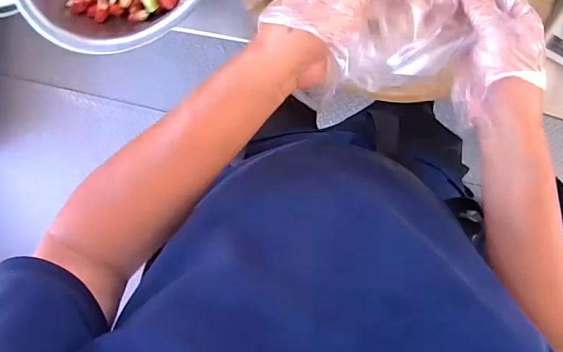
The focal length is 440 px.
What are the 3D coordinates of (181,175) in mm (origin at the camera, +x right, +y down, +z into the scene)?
(-76, 0, 328)

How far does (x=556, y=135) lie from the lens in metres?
1.283

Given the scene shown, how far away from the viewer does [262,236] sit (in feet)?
0.948

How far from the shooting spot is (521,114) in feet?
0.957

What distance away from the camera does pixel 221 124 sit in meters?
0.325

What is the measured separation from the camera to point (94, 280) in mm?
320

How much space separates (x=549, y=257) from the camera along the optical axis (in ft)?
0.989

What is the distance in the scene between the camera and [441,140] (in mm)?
580

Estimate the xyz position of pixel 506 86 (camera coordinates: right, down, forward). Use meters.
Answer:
(0.163, -0.065, 0.285)

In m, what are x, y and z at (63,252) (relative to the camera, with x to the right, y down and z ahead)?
(-0.177, 0.062, 0.318)

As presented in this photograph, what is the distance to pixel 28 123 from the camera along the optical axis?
1.618m

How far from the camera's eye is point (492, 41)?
286 mm
